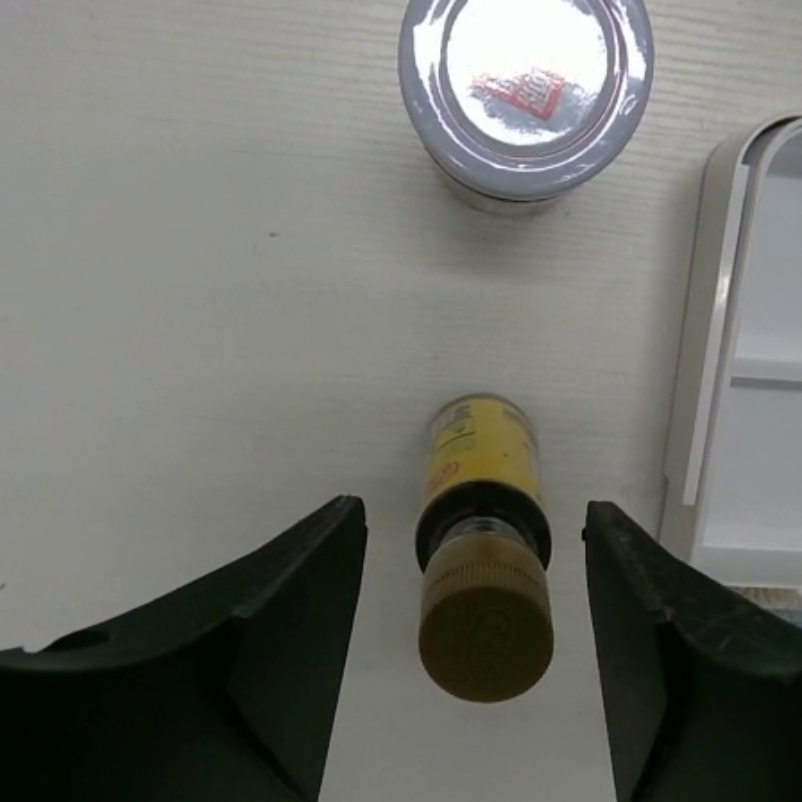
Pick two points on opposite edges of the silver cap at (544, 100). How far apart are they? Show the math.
Actual span ≈ 5.8 cm
Opposite edges: (405, 100), (647, 100)
Span in pixels = 647 − 405 = 242 px
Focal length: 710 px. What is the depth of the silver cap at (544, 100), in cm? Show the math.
Distance = focal length × actual span / span in pixels = 710 × 5.8 / 242 = 17.0 cm
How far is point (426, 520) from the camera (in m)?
0.182
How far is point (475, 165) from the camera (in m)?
0.172
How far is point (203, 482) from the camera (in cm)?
28.8
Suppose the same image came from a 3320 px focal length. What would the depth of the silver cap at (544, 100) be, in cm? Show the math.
Distance = focal length × actual span / span in pixels = 3320 × 5.8 / 242 = 79.6 cm
